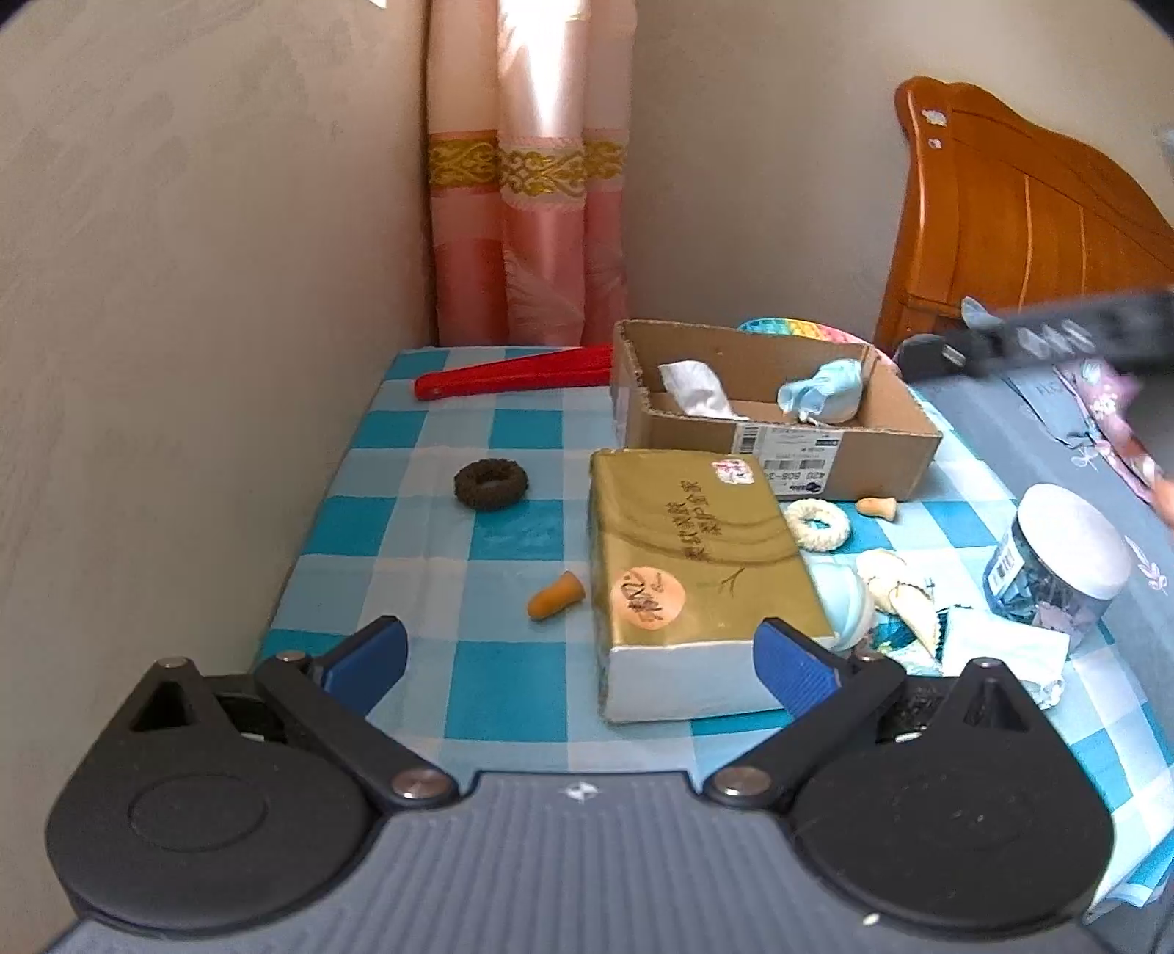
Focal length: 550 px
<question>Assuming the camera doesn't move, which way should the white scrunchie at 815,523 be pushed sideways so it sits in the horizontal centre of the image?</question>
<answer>left</answer>
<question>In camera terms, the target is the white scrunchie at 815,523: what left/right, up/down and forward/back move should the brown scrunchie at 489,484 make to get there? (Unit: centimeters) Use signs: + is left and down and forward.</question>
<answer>-21.5, +2.6, -1.6</answer>
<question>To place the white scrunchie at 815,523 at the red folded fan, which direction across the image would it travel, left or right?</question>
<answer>left</answer>
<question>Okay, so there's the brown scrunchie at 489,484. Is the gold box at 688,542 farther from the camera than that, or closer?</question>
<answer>closer</answer>
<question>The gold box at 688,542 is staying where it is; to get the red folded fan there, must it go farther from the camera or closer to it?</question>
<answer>closer</answer>
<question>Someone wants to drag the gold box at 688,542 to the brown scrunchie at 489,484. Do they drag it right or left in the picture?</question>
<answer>left</answer>
